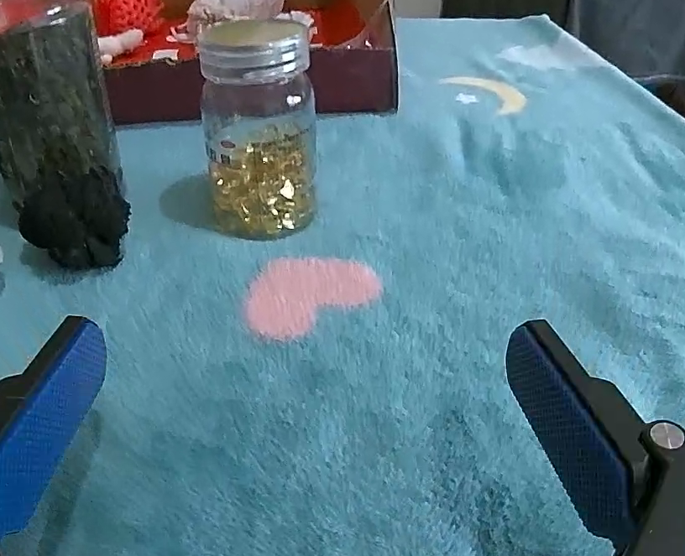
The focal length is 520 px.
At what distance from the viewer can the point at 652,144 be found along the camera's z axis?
266 mm

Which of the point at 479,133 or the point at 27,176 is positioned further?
the point at 479,133

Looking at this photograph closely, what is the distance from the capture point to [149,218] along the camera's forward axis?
0.212 meters

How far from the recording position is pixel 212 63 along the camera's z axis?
161 millimetres

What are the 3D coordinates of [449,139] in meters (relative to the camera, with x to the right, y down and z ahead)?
(0.058, -0.072, 0.266)

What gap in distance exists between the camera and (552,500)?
0.120m

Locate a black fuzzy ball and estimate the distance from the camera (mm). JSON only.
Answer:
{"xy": [77, 224], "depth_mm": 169}

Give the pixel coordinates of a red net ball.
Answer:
(128, 2)

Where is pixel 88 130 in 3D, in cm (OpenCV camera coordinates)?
(-10.3, -5.7, 18.7)

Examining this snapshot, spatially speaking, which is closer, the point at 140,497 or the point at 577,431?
the point at 577,431

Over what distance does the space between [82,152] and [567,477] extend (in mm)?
200

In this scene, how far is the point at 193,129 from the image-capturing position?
0.277m

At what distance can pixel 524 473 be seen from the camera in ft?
0.415

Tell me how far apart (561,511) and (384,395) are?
0.200 ft

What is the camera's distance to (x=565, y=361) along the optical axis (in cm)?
9.5

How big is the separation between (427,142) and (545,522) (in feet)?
0.659

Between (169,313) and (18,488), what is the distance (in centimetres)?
10.5

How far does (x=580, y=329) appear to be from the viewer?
0.536 ft

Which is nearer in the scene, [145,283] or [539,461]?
[539,461]
